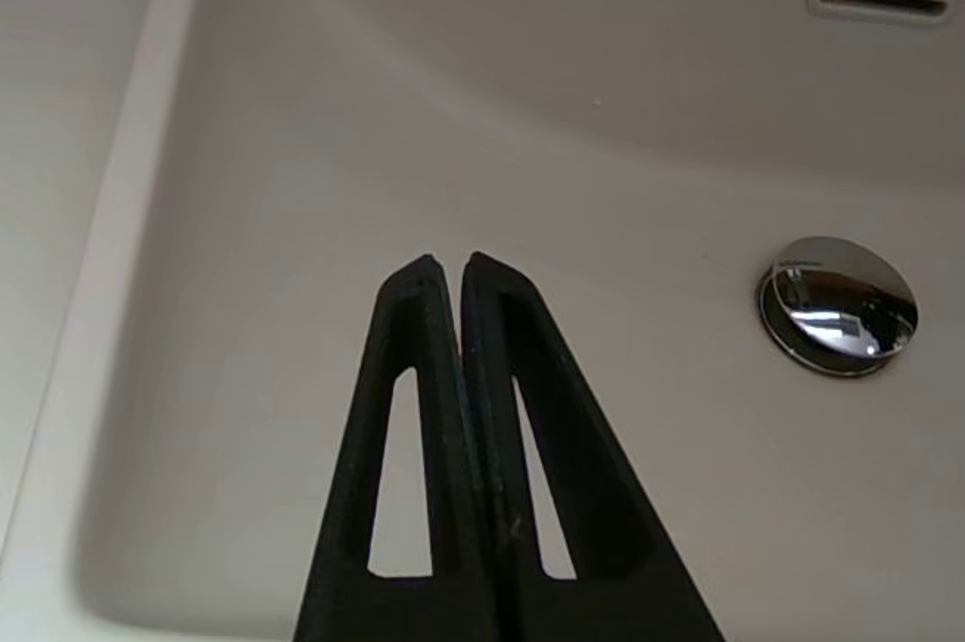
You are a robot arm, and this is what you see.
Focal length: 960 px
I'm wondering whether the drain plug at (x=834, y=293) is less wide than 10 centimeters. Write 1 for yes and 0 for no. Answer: 1
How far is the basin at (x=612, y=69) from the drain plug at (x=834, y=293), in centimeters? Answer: 13.4 centimeters
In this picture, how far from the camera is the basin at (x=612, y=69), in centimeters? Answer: 41.5 centimeters
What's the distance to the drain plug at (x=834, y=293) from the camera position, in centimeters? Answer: 40.0 centimeters
